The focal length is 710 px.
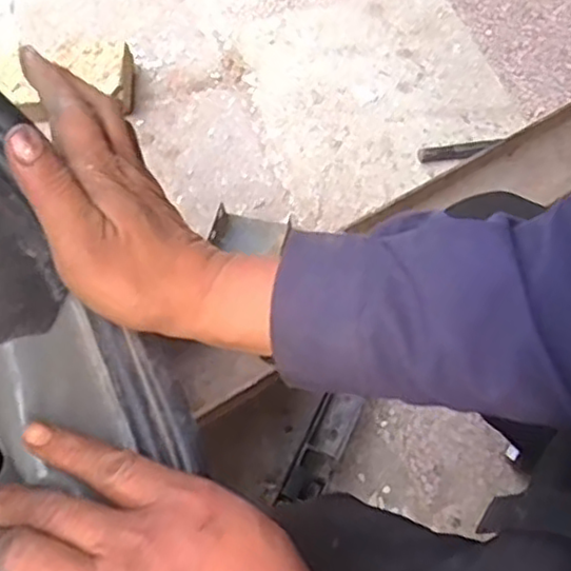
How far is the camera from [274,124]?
107.1cm

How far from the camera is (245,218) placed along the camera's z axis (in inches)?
39.73

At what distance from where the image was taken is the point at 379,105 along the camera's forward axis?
3.539ft

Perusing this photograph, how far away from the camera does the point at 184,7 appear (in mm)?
1172

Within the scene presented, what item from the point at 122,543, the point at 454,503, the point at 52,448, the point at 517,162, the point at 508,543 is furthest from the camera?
the point at 517,162

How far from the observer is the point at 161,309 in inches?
15.40

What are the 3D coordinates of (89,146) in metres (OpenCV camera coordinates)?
(-0.107, -0.077, 0.399)

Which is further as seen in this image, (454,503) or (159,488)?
(454,503)

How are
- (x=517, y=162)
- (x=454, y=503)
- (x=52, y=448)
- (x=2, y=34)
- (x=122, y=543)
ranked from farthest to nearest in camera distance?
1. (x=2, y=34)
2. (x=517, y=162)
3. (x=454, y=503)
4. (x=52, y=448)
5. (x=122, y=543)

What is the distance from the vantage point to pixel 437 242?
366 millimetres

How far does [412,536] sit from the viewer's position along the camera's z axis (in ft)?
2.008

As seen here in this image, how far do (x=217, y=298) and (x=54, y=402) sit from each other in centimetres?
10.6

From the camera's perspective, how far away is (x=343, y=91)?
3.595 ft

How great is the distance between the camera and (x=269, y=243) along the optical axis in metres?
1.009

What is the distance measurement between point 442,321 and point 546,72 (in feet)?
2.911

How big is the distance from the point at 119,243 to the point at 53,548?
0.141 metres

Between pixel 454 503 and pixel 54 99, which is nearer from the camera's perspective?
pixel 54 99

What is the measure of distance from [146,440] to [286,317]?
0.097m

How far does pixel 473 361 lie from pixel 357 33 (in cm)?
89.9

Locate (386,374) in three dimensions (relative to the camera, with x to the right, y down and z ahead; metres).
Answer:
(0.056, 0.048, 0.393)

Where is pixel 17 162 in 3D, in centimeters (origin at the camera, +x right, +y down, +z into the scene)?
(-13.3, -6.3, 37.1)

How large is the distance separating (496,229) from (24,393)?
10.59 inches

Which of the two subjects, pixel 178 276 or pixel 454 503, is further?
pixel 454 503
